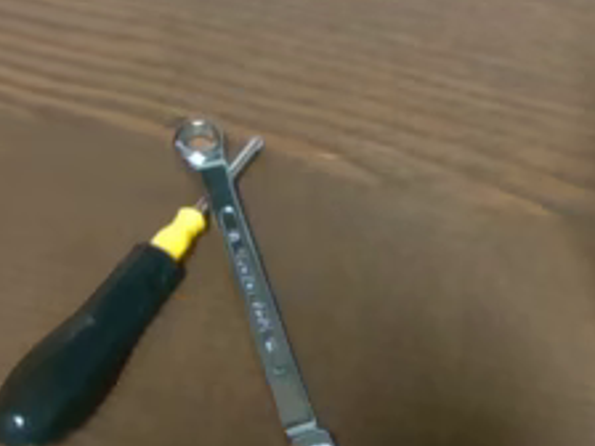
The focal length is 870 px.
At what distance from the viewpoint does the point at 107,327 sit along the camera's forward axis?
303 millimetres

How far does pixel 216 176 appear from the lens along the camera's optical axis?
35.5 cm

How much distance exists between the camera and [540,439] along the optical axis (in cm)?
28.3

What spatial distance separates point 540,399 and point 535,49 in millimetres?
199

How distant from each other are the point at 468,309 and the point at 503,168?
7.8cm

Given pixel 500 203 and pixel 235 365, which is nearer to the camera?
pixel 235 365

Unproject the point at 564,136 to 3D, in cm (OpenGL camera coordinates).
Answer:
(12.1, 4.0, -37.9)

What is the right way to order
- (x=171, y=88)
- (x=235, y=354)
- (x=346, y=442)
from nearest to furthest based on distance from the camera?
(x=346, y=442) → (x=235, y=354) → (x=171, y=88)

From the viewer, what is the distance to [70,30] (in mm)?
426

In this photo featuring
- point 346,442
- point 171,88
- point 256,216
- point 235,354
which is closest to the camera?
point 346,442

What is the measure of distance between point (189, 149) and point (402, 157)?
86 millimetres

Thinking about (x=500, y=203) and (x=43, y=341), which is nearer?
(x=43, y=341)

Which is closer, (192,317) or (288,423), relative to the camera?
(288,423)

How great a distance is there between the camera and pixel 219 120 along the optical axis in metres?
0.39

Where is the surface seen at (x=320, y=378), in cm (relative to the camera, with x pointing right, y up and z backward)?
(0.9, -5.4, -30.4)

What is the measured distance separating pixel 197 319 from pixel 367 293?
0.199 feet

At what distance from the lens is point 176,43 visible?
42.1 cm

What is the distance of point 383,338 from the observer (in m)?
0.31

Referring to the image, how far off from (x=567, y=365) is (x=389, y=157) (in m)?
0.12

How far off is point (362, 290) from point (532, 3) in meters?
0.21

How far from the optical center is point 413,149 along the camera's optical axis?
1.231 feet

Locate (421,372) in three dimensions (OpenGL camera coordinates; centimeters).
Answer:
(4.4, -5.3, -30.3)

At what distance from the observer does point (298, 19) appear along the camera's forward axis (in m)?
0.43
